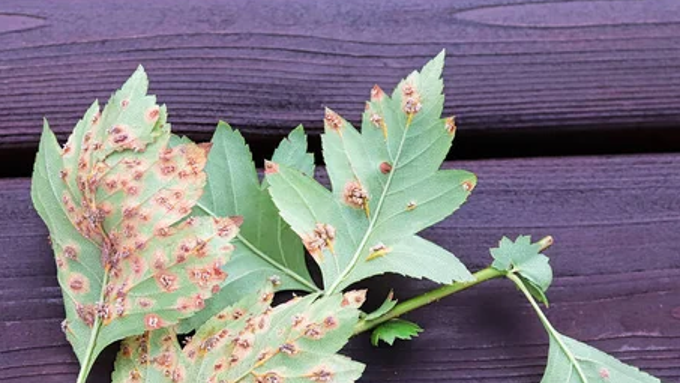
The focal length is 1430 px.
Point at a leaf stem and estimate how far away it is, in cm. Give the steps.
Position in the image: (439, 293)
Edges: (353, 331), (551, 244)
Size in the image = sqrt((551 - 353)**2 + (331 - 244)**2) = 216 px
Actual size ~ 5.1 cm
Depth = focal length * actual size / size in the image = 1430 * 5.1 / 216 = 33.8 cm
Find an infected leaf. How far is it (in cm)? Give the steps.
Position in the image: (128, 221)
Edges: (116, 92), (137, 332)
Size in the image = sqrt((137 - 116)**2 + (332 - 92)**2) = 241 px
Actual size ~ 5.3 cm
Depth = focal length * actual size / size in the image = 1430 * 5.3 / 241 = 31.4 cm
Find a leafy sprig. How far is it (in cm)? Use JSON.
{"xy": [266, 353], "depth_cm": 30.8}
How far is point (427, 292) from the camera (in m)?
0.34
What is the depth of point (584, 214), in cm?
35.9
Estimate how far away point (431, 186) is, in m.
0.33
